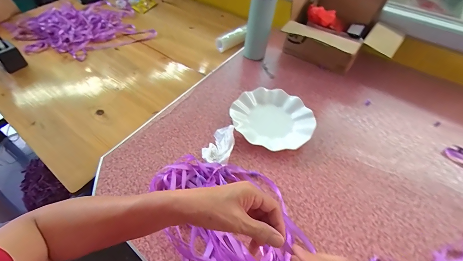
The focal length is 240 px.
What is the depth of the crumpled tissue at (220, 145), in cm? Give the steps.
Opposite edges: (230, 124), (215, 162)
Physical span ≈ 9.0 cm
Span in pixels = √((230 - 215)² + (162 - 124)²) = 41 px
Depth = focal length × physical span / span in pixels = 240 × 9.0 / 41 = 52.7 cm
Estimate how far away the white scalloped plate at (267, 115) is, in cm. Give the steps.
Opposite edges: (232, 119), (316, 119)
Physical span ≈ 19.9 cm
Span in pixels = 316 - 232 = 84 px
Depth = focal length × physical span / span in pixels = 240 × 19.9 / 84 = 56.9 cm
